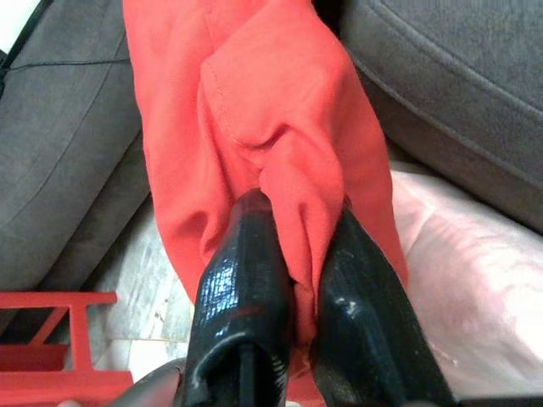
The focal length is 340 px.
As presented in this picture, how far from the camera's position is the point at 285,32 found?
10.0cm

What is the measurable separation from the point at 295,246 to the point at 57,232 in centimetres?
101.4

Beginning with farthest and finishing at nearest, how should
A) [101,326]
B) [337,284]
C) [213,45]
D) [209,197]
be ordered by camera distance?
[101,326]
[213,45]
[209,197]
[337,284]

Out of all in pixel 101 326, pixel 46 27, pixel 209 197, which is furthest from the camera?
pixel 101 326

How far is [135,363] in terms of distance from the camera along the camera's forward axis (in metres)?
0.920

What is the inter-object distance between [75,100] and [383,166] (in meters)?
0.798

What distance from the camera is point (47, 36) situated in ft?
2.441

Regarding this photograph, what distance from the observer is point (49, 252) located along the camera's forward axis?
93.0 cm

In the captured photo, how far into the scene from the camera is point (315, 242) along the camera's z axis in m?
0.060

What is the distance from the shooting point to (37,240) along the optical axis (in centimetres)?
88.9

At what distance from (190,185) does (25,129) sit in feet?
2.801

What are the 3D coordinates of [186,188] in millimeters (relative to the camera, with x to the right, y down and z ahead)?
(-26, -3, 107)

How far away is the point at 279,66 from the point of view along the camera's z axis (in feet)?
0.307

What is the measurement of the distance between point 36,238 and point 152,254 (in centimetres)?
29.7

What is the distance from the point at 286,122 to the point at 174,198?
48 mm

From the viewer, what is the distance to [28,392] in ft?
2.577

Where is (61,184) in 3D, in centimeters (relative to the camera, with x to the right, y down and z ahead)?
(-49.8, -3.1, 82.2)

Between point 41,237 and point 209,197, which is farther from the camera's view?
point 41,237

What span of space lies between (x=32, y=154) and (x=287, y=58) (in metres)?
0.873

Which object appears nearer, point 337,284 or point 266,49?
point 337,284

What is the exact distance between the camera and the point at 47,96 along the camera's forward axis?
74.2 cm

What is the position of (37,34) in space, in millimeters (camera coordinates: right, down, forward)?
(-528, -374, 787)
